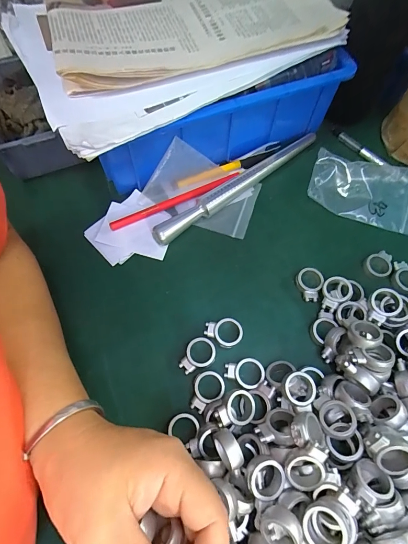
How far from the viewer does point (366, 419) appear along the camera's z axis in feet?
0.76

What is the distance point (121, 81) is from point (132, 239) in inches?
5.84

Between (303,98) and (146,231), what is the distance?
219 millimetres

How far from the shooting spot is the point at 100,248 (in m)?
0.33

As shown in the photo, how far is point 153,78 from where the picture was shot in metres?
0.30

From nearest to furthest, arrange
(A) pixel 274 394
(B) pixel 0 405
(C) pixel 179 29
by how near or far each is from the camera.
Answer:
(B) pixel 0 405 → (A) pixel 274 394 → (C) pixel 179 29

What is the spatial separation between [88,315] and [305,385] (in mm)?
204

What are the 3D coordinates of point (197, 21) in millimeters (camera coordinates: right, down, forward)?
(-7, -260, 324)

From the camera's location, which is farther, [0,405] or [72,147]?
[72,147]

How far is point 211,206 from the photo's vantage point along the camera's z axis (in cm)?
33.5

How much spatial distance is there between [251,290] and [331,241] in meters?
0.10

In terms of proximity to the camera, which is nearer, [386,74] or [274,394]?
[274,394]

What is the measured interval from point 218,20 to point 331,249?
263 mm

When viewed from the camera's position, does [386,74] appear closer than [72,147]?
No

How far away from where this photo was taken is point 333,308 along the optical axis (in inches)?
11.49

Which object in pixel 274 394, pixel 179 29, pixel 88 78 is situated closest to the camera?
pixel 274 394

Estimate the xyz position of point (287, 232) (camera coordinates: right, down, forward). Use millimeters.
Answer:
(90, -43, 337)

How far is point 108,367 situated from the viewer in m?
0.28

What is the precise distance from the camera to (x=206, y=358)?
0.27 meters

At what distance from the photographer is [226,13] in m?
0.32

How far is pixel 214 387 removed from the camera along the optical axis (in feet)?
0.87

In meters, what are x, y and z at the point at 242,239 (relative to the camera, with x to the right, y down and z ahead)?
(0.042, -0.035, 0.336)

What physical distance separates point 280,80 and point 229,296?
223mm
